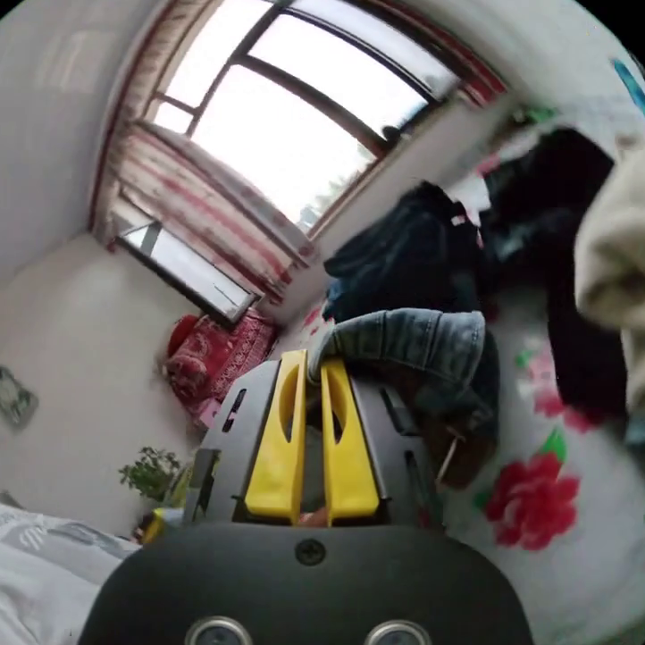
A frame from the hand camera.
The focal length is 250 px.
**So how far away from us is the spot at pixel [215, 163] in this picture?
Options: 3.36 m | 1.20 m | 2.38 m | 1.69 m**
1.69 m

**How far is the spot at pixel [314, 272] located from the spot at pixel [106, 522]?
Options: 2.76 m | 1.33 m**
2.76 m

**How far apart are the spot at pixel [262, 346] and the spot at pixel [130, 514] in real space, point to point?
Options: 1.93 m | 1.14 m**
1.93 m

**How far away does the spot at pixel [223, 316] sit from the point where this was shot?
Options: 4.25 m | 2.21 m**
2.21 m

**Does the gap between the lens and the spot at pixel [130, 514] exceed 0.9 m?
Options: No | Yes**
Yes

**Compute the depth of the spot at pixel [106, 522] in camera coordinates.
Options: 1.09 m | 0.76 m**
1.09 m

